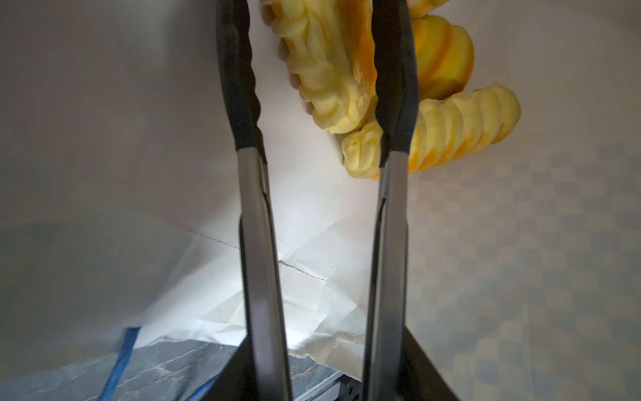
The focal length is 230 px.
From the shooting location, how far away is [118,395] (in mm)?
134

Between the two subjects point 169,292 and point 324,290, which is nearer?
point 169,292

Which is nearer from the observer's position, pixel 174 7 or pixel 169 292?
pixel 174 7

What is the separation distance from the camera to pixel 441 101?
17.4cm

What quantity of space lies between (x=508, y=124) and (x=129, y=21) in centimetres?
23.9

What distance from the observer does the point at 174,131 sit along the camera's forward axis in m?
0.123

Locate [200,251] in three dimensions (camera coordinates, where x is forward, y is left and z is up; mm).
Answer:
(145, 73, -29)

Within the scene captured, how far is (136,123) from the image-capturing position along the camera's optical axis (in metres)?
0.112

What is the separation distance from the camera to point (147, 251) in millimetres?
127

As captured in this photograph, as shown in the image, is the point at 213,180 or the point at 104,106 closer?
the point at 104,106

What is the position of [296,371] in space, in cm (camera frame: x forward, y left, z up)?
(23.0, 2.3, -15.5)

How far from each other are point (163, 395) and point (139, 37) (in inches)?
7.46

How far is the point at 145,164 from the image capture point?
11.8 cm

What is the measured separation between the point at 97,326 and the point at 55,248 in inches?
1.69

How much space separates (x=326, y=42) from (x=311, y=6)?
17 mm

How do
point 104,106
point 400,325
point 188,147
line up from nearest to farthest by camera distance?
point 400,325 < point 104,106 < point 188,147

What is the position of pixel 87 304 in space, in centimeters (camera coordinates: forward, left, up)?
(11.6, 11.3, -4.7)

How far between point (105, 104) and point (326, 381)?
301 millimetres

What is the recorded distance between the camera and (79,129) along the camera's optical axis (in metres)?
0.101

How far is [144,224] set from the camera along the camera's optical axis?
0.405 feet

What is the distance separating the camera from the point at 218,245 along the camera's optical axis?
0.498ft

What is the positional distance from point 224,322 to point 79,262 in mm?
89

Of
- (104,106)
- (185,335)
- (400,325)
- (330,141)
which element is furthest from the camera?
(330,141)
